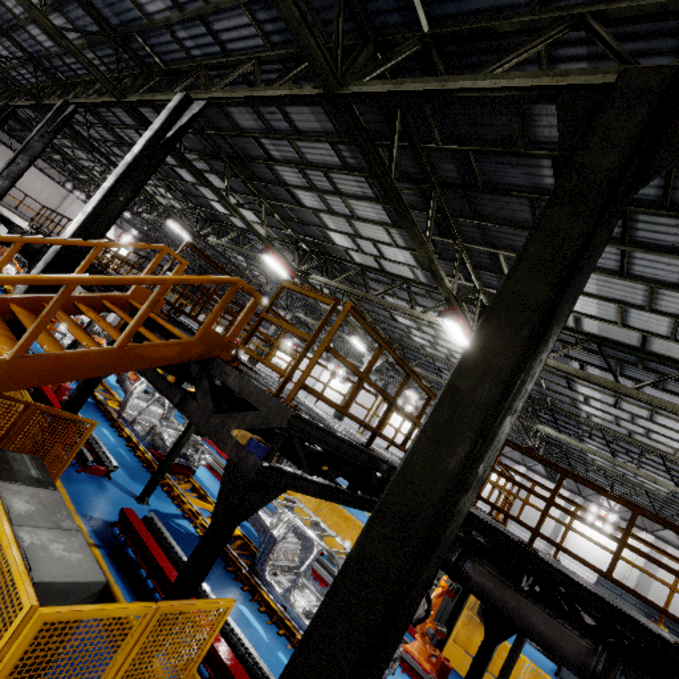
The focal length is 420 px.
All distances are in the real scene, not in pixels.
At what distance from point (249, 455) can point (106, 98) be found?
452 inches

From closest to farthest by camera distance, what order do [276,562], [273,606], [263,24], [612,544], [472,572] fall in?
[472,572]
[263,24]
[273,606]
[276,562]
[612,544]

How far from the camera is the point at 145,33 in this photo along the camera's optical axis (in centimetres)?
941

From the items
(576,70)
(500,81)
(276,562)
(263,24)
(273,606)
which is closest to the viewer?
(576,70)

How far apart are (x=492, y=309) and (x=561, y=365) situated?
27.1 feet

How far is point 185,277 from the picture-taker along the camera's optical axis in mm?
4915

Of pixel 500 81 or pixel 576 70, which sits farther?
pixel 500 81

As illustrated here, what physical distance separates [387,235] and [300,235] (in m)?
5.17

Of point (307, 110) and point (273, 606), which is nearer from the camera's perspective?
point (307, 110)

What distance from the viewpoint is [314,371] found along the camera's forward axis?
43480 mm

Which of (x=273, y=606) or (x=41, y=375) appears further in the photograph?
(x=273, y=606)

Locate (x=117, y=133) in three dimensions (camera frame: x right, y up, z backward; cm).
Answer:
(-895, 837, -1731)

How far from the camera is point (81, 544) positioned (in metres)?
4.01

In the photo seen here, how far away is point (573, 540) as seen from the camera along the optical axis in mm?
26937

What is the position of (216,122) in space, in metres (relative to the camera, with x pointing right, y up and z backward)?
(-3.27, 5.83, -11.35)

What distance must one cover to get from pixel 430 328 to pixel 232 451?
1312 cm

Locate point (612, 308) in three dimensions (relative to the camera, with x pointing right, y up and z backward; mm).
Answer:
(5676, 658, -8590)

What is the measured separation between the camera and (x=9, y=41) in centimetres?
1436

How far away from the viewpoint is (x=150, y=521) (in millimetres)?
9607

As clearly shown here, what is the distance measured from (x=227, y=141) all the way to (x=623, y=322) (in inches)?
433

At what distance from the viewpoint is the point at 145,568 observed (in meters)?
8.25

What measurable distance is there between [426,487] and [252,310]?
3.74 m

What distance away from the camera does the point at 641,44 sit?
13.6 ft
